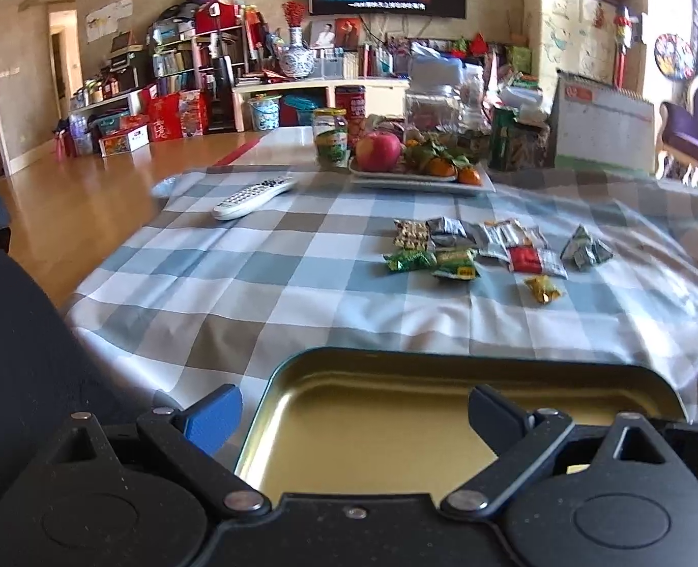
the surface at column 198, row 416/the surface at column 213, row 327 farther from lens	the surface at column 213, row 327
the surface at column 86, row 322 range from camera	1.1 feet
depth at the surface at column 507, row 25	7.6 feet
